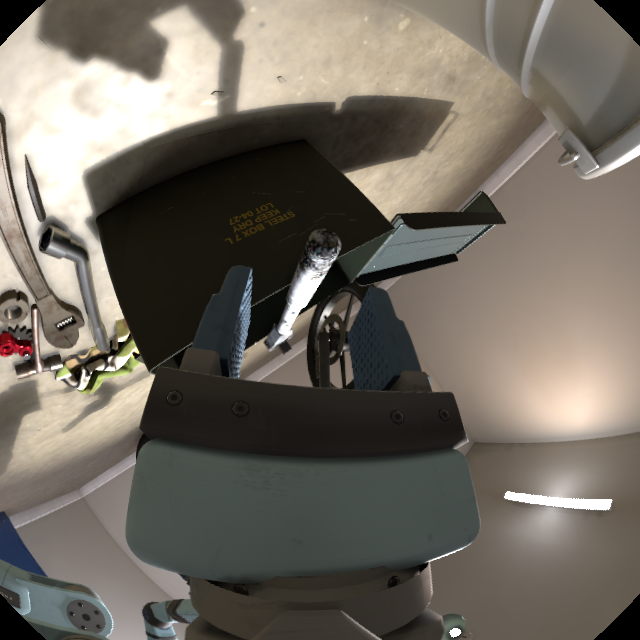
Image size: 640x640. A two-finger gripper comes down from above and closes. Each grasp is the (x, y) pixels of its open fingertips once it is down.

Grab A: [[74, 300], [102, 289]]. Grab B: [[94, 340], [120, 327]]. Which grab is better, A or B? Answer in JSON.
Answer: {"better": "A", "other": "off_balance"}

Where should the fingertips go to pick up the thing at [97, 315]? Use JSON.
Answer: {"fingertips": [[75, 300], [102, 288]]}

